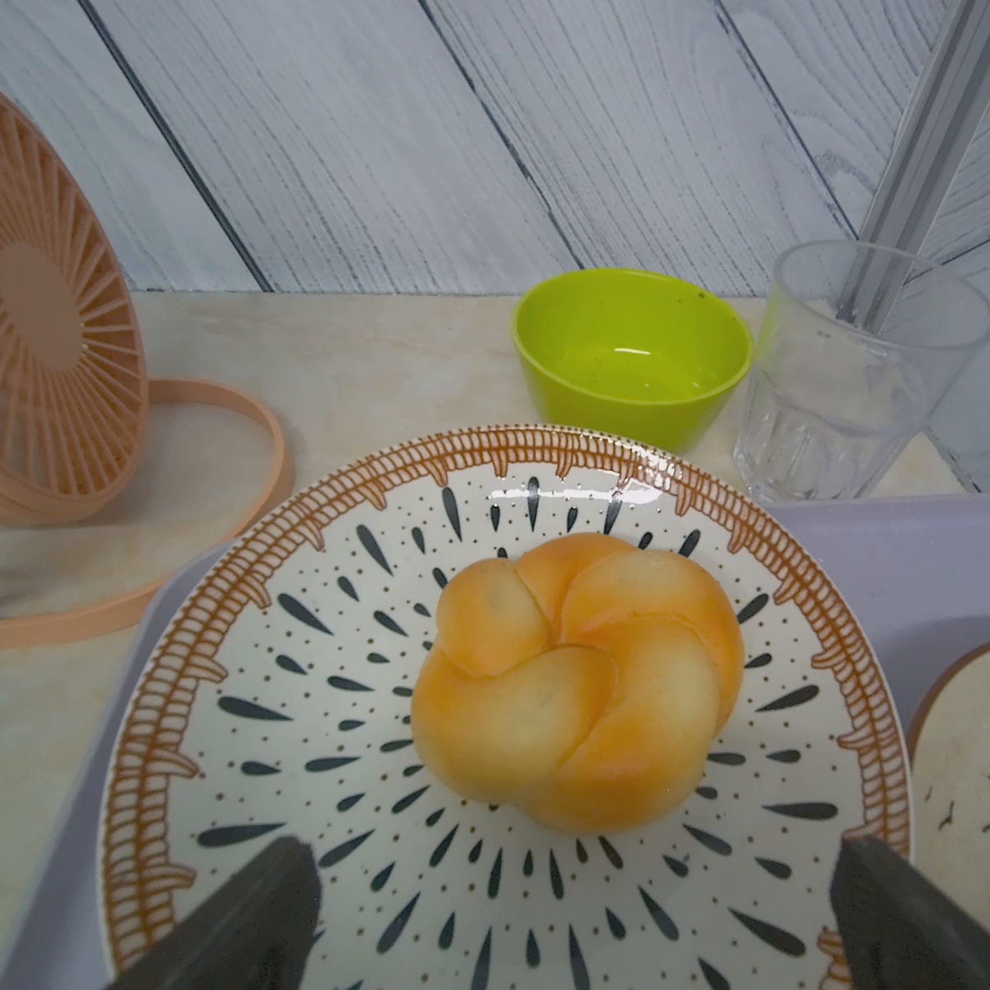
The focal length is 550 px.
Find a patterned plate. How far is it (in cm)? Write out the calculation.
Pixel: (265, 747)
Edge pixels: (129, 708), (892, 708)
Size in the image = 892 − 129 = 763 px
Physical size ≈ 19.8 cm
Distance = focal length × physical size / size in the image = 550 × 19.8 / 763 = 14.3 cm
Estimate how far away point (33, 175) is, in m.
0.18
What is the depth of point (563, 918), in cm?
14.2
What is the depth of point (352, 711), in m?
0.17
